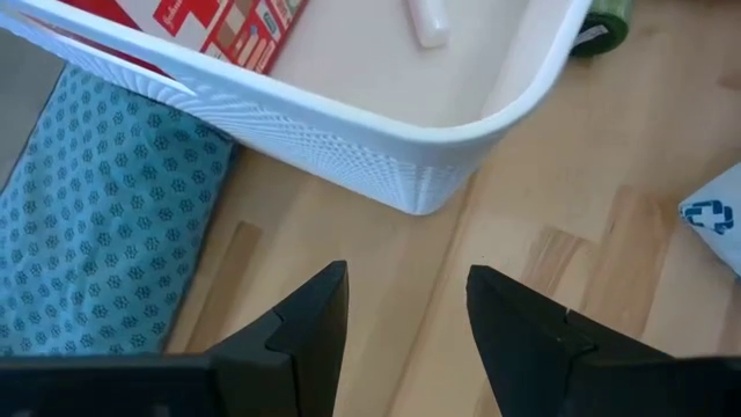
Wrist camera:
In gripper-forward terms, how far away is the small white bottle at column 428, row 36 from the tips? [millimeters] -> 244 mm
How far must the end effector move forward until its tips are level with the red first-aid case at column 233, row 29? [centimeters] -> 19.8 cm
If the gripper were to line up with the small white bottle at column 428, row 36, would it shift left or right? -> right
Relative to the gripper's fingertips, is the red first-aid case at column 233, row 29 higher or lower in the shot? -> higher
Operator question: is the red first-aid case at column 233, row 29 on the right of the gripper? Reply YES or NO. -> NO
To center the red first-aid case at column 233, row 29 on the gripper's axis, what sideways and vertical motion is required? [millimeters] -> left: 112 mm, then up: 87 mm
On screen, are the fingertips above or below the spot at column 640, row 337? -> above
